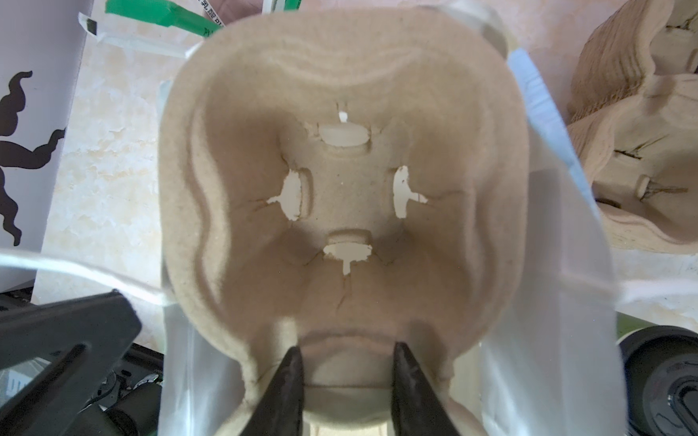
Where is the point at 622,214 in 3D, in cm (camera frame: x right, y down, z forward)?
(21.3, -0.3, 20.9)

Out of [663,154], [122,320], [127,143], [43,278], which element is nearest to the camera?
[122,320]

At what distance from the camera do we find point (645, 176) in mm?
234

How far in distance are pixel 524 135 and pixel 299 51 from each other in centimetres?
6.7

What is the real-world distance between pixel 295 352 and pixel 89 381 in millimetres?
71

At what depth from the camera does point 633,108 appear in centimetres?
20.5

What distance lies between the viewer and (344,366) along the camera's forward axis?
9.3 cm

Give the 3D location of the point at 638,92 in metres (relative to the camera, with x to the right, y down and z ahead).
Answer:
(0.225, -0.091, 0.204)

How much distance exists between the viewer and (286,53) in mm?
76

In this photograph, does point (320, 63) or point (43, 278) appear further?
point (43, 278)

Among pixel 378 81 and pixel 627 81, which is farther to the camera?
pixel 627 81

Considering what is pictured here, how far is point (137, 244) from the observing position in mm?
385

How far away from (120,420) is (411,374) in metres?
0.34

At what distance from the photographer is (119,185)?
38.6 centimetres

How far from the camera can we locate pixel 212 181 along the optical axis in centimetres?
8.2

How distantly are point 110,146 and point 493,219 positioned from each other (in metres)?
0.51

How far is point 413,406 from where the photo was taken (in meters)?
0.07

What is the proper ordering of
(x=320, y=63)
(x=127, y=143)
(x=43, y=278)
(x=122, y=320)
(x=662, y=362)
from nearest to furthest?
(x=320, y=63) → (x=122, y=320) → (x=662, y=362) → (x=127, y=143) → (x=43, y=278)

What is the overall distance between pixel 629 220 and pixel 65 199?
671 mm

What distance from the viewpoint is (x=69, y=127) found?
0.39 m

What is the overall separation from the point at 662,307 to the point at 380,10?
1.455 ft

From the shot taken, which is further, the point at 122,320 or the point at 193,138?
the point at 122,320

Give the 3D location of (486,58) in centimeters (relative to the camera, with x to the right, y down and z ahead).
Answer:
(3.7, -4.0, 7.0)
